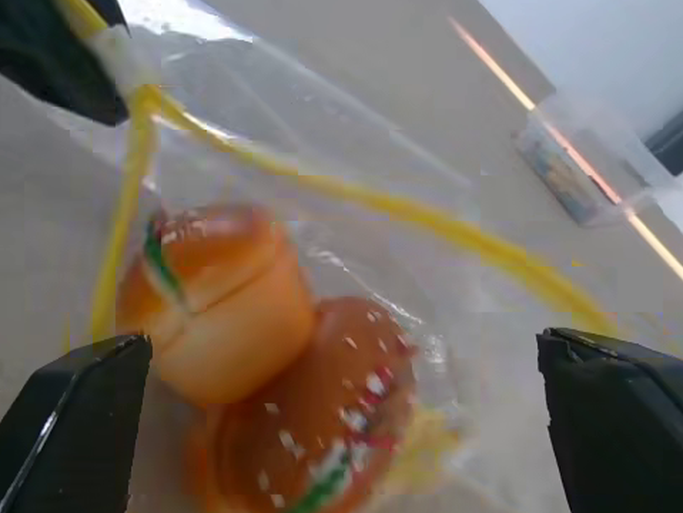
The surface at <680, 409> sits 6.8cm from the camera.
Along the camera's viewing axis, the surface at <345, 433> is 12.9cm out.
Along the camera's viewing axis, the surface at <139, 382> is 9.3cm out.
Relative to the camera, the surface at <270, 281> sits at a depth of 13.4cm.
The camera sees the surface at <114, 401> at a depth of 8.0cm.
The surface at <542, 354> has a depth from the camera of 9.9cm.
